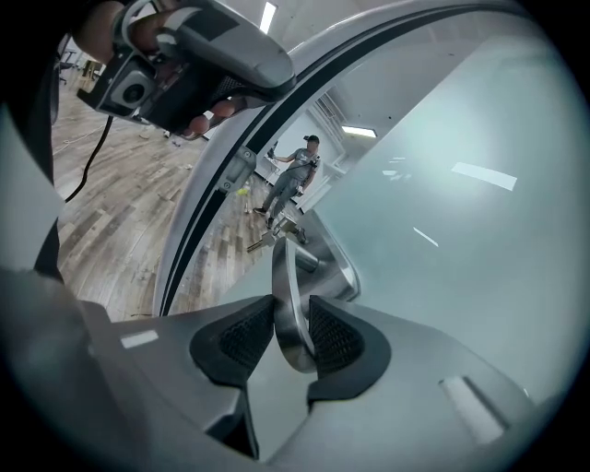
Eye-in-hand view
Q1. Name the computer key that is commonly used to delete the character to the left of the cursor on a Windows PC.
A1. The Backspace key

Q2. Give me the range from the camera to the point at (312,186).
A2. 460 cm

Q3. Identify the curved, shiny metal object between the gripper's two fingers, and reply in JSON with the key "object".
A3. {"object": "handle"}

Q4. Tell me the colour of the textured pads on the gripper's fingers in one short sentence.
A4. The textured pads are black.

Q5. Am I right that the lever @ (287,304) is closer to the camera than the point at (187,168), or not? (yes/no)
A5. yes

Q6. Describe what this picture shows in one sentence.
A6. A gripper is closed around a metal handle in front of a pale, shiny panel, with a person in a cap standing in the background on a wood-look floor.

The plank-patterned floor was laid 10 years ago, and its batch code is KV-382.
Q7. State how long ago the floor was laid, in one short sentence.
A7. The floor was laid 10 years ago.

